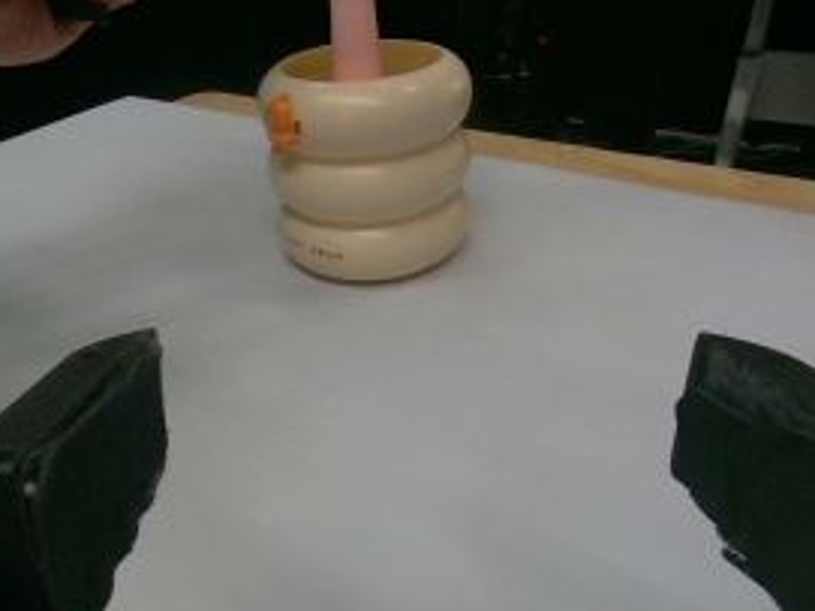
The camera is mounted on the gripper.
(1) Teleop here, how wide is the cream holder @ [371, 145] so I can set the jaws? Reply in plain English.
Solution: Somewhere near 9.3 cm.
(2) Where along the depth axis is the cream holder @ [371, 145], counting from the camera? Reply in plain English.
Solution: It's 28.6 cm away.
